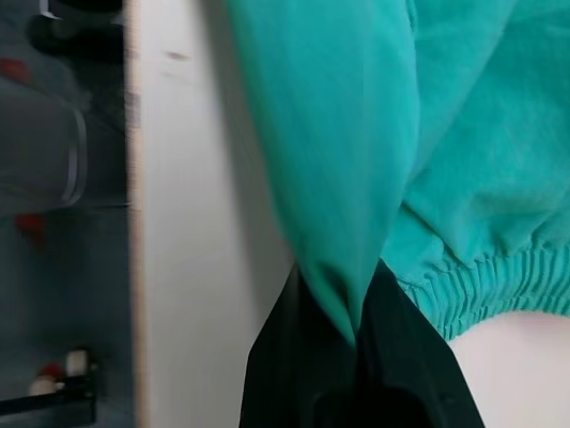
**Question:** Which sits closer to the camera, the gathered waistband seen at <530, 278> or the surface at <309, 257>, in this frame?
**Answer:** the surface at <309, 257>

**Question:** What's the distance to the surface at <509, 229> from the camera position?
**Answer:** ~10.5 centimeters

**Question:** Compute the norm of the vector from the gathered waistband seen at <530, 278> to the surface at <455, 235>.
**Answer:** ~2.7 centimeters

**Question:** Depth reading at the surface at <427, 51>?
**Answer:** ~9.4 centimeters

